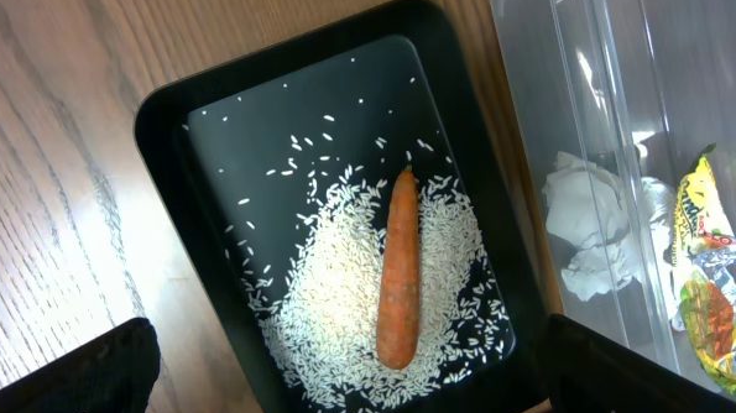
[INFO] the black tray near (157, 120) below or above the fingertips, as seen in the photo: above
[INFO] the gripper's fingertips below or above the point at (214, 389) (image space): above
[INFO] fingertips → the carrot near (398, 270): 16.6 cm
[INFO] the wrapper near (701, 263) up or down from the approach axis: down
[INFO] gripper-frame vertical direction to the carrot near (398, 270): down
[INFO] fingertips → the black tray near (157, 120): 18.9 cm
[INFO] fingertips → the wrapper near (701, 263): 29.1 cm
